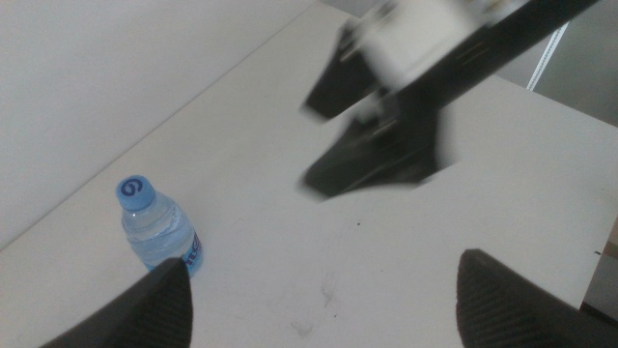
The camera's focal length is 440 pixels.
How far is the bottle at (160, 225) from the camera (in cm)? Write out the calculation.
True size ~ 6.3 cm
Endpoints: (129, 243), (184, 212)
Apparent size = sqrt((184 - 129)**2 + (243 - 212)**2) = 63 px
Distance = focal length * true size / apparent size = 440 * 6.3 / 63 = 44.0 cm
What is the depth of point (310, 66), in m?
0.752
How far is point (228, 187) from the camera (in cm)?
61.1
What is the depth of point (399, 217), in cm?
57.3
